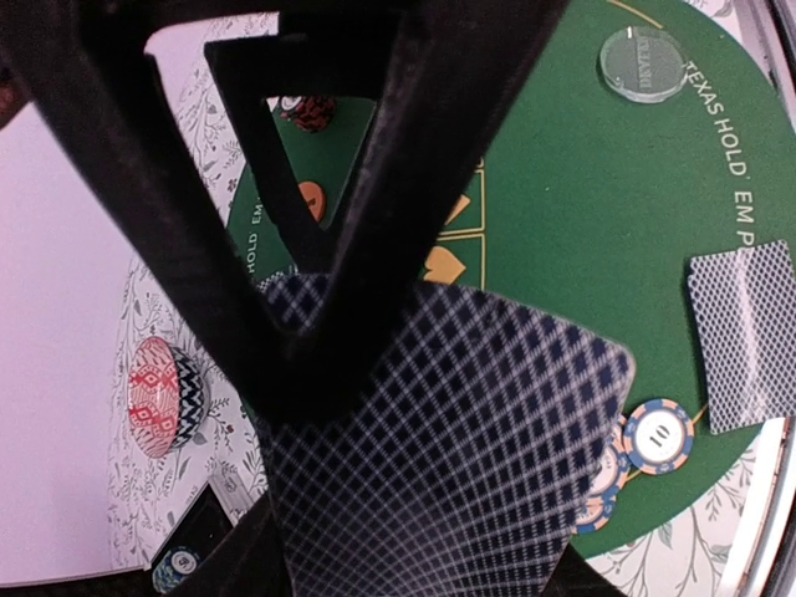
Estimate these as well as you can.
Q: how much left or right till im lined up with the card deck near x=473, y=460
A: 1.1 cm to the right
